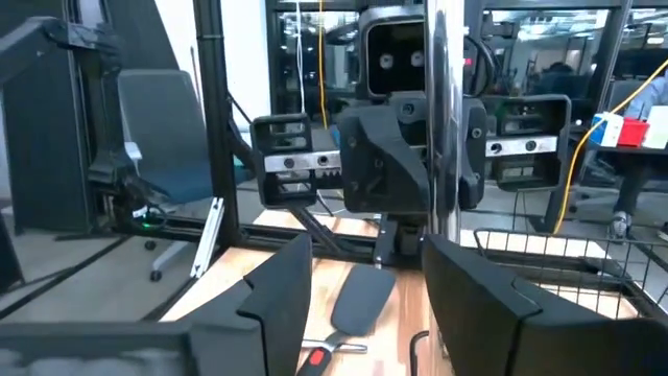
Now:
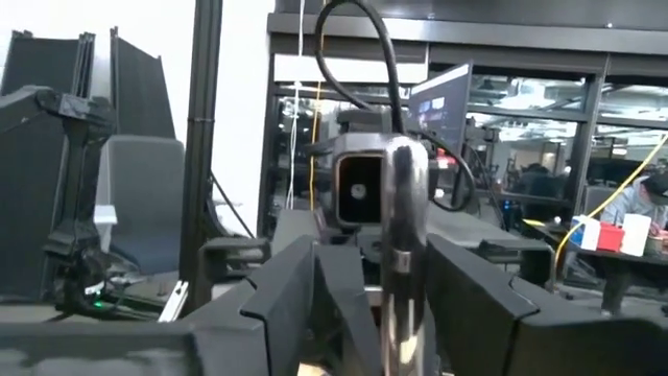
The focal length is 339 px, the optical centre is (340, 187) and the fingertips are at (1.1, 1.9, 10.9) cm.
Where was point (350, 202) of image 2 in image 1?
[378, 75]
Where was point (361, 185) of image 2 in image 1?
[389, 55]
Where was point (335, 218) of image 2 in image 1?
[366, 91]
